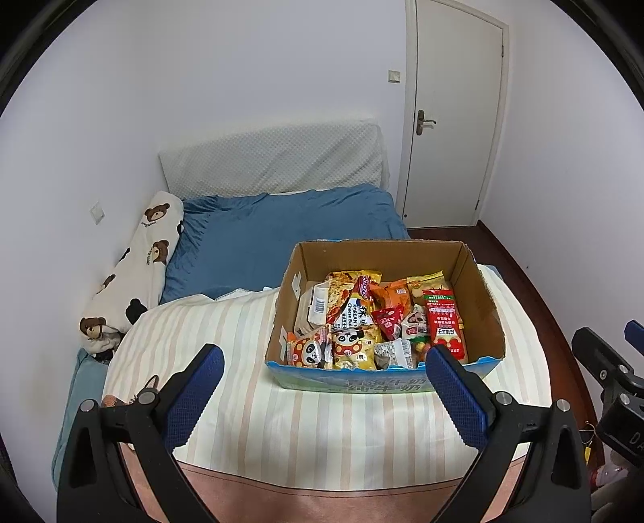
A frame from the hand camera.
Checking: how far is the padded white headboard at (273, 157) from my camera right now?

~146.9 cm

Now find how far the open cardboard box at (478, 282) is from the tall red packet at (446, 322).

~9.2 cm

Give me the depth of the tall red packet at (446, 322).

~38.1 cm

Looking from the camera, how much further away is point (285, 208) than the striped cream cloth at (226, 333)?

~101.5 cm

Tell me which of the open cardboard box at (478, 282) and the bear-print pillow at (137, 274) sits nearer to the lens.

the open cardboard box

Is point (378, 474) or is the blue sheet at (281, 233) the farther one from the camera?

the blue sheet at (281, 233)

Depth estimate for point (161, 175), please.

~139.5 cm

